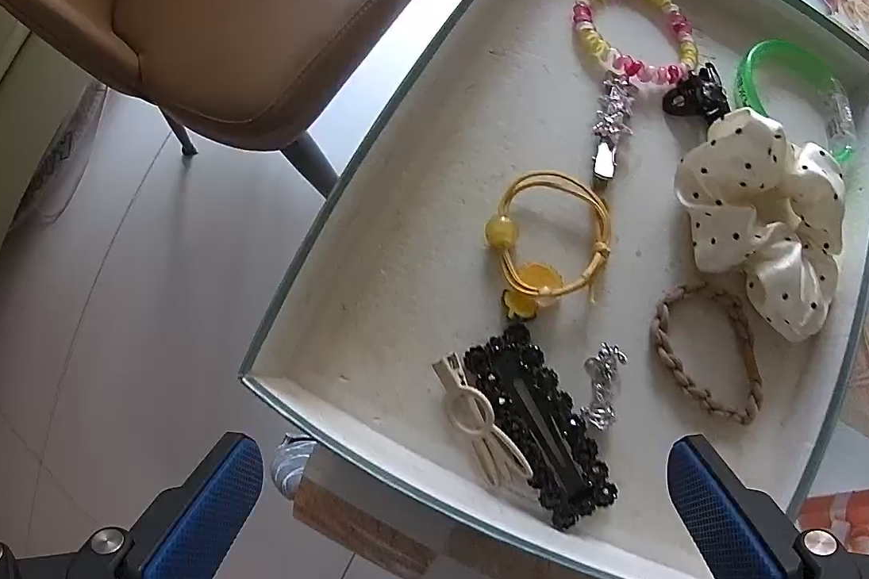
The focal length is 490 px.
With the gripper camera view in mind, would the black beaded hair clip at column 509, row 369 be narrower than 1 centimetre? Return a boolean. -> False
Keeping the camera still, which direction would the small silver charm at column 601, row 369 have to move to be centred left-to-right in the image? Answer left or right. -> Left.
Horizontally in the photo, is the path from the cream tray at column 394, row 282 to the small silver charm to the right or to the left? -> Right.
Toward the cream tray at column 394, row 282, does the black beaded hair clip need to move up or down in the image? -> Up.
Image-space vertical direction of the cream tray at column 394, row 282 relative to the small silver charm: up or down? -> Up.
